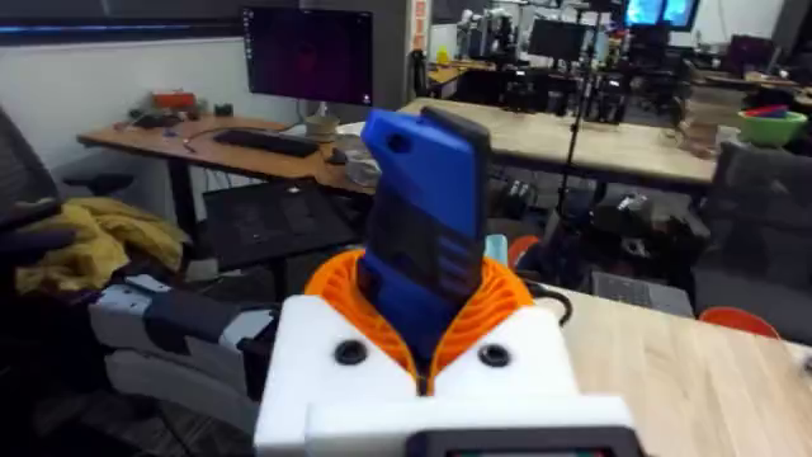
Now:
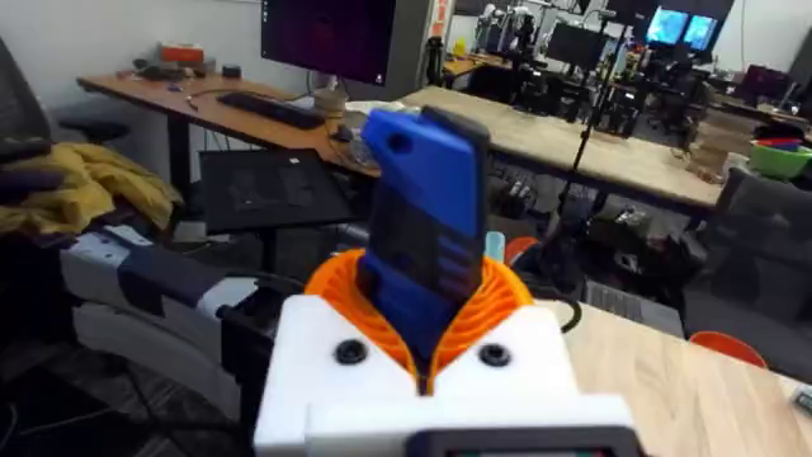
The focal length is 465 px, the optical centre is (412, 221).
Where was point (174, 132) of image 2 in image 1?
[175, 176]
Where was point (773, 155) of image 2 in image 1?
[762, 124]
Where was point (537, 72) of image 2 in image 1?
[520, 72]
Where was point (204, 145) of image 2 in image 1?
[206, 185]
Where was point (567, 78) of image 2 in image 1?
[553, 72]
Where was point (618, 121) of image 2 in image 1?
[606, 109]
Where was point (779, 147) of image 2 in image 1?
[767, 116]
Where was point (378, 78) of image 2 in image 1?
[365, 98]
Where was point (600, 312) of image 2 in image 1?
[605, 302]
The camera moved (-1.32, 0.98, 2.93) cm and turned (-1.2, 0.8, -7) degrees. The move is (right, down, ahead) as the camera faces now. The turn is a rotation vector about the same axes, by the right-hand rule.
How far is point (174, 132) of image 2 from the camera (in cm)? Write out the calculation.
Match in image 1: (175, 176)
Lens distortion: small
With the camera's turn undone = (175, 176) rotated by (1.2, -0.8, 7) degrees = (174, 137)
Parallax in y = 137 - 132 = 5 px, too small to triangulate
Estimated depth: about 200.9 cm
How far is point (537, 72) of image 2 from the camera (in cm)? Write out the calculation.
Match in image 1: (520, 72)
Lens distortion: small
With the camera's turn undone = (520, 72) rotated by (1.2, -0.8, 7) degrees = (532, 76)
Parallax in x = 532 - 537 = -5 px, too small to triangulate
Estimated depth: about 244.1 cm
